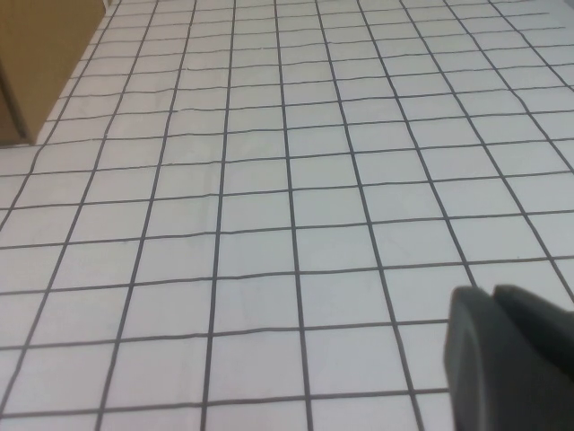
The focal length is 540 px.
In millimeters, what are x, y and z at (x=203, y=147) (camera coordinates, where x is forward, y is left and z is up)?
(414, 58, 56)

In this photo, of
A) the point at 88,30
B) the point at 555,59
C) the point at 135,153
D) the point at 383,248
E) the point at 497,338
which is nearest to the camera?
the point at 497,338

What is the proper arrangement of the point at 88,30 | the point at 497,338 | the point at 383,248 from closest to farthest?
the point at 497,338, the point at 383,248, the point at 88,30

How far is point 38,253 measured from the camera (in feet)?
1.093

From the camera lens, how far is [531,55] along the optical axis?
498 millimetres

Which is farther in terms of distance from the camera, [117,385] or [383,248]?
[383,248]

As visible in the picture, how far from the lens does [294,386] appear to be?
25.2 cm

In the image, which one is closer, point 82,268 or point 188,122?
point 82,268

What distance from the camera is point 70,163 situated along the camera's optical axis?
0.407 m

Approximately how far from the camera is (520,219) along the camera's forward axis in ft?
1.082

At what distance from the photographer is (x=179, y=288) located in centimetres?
30.3

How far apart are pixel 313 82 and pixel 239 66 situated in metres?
0.080

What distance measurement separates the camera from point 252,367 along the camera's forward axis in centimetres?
26.1

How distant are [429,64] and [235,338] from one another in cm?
34.1

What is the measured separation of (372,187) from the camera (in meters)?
0.363

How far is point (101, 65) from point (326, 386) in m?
0.419

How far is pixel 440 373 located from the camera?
0.829ft

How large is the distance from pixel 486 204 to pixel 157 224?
0.208m

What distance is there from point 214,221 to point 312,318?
101 mm

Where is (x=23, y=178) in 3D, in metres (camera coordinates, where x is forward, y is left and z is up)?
(0.396, 0.185, 0.031)

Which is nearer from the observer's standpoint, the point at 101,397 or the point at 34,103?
the point at 101,397

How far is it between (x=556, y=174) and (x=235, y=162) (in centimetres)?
21.8

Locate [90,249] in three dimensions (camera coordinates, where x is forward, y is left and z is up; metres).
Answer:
(0.333, 0.116, -0.017)
